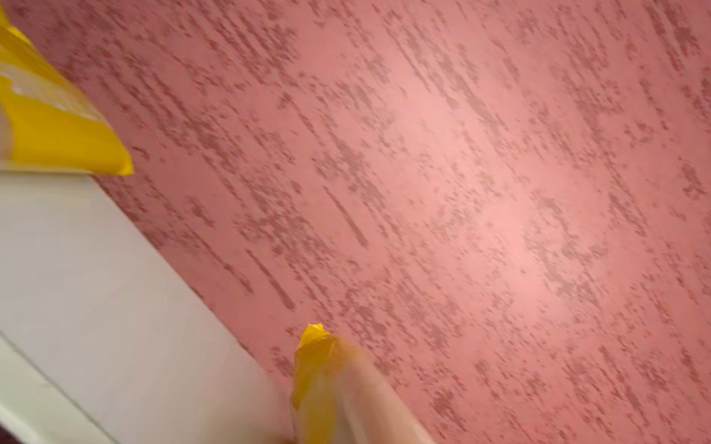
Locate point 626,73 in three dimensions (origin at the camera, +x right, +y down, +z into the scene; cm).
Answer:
(29.0, -14.8, 51.7)

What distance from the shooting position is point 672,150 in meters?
0.525

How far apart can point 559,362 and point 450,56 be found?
1.040 feet

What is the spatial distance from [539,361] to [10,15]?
54.2cm

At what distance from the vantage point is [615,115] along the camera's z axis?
51.5 cm

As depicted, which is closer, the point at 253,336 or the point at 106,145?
the point at 106,145

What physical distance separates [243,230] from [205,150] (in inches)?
2.79

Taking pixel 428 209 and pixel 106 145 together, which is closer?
pixel 106 145

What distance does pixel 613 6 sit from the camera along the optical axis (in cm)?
51.6

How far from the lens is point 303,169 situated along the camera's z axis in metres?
0.484

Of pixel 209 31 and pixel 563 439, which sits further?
pixel 563 439

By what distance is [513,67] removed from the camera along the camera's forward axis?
50.3 cm

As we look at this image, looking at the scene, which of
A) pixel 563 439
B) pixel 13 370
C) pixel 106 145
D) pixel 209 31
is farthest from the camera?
pixel 563 439

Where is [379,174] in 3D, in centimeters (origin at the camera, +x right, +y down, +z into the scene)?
(2.6, -4.1, 49.1)

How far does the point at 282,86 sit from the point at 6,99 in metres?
0.289

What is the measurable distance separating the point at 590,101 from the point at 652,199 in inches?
4.96

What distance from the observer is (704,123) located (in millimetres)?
529

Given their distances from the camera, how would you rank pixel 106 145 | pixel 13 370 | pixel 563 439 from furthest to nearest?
pixel 563 439
pixel 106 145
pixel 13 370

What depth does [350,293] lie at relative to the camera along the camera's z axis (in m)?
0.488

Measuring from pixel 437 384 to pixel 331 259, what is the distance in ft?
0.523

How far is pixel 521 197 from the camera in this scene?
19.85 inches

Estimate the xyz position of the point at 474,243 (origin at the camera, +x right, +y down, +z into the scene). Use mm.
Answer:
(122, 21, 500)

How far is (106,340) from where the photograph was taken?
0.655 ft
